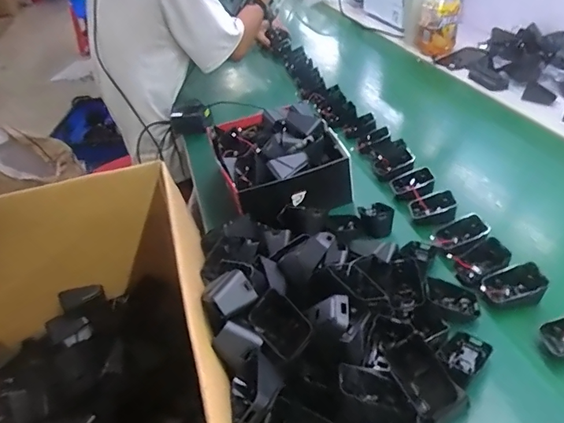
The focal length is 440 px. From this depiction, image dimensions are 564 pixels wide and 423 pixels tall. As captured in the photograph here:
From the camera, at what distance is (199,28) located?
3.576ft

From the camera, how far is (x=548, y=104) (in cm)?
93.4

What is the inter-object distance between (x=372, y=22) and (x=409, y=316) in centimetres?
152.6

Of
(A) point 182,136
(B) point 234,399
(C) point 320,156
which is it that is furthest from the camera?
(A) point 182,136

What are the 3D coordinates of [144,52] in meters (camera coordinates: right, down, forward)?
(-0.328, -0.381, 1.073)

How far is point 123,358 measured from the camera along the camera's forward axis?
73.3 cm

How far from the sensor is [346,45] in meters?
1.895

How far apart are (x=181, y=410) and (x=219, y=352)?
12.60 inches

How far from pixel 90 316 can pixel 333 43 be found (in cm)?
183.6

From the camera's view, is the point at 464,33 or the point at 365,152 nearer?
the point at 365,152

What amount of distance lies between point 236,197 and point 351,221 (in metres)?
0.182

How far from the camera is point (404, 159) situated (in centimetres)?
76.4

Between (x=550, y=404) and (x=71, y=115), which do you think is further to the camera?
(x=71, y=115)

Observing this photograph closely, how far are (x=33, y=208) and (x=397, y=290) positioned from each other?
0.526m

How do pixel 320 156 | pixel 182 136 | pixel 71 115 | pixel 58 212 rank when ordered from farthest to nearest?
pixel 71 115, pixel 182 136, pixel 320 156, pixel 58 212

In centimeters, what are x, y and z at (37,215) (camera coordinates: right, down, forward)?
(-35.8, 0.5, 67.1)

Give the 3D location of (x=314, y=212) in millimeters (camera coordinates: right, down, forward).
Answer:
(46, 1, 628)

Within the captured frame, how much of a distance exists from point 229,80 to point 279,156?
2.306ft

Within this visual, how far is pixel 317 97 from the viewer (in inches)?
42.47

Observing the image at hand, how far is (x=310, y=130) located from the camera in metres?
0.773

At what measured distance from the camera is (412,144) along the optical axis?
175.5 centimetres

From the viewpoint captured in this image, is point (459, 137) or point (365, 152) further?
point (459, 137)

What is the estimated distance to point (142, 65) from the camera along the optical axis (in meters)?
1.081
